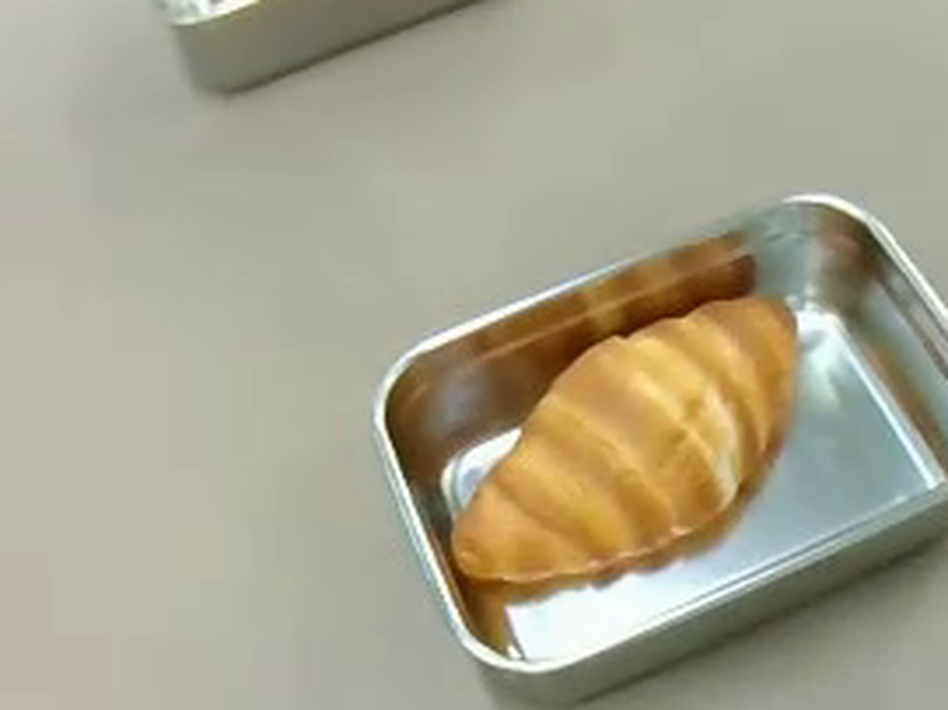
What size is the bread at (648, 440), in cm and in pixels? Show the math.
True size: about 11.9 cm
Edges: (465, 506), (792, 390)
Apparent size = sqrt((792 - 465)^2 + (506 - 390)^2) = 347 px
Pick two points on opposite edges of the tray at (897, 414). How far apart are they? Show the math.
True size: about 12.7 cm
Edges: (616, 268), (770, 613)
Apparent size = sqrt((770 - 616)^2 + (613 - 268)^2) = 378 px
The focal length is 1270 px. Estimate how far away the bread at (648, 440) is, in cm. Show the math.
Depth = focal length * true size / apparent size = 1270 * 11.9 / 347 = 43.6 cm
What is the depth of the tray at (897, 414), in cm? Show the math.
Depth = focal length * true size / apparent size = 1270 * 12.7 / 378 = 42.7 cm
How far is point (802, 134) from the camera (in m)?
0.511
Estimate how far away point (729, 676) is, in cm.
41.0
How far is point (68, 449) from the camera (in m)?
0.492
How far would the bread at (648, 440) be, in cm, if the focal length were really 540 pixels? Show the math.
Depth = focal length * true size / apparent size = 540 * 11.9 / 347 = 18.5 cm
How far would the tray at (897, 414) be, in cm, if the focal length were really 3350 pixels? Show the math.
Depth = focal length * true size / apparent size = 3350 * 12.7 / 378 = 112.6 cm
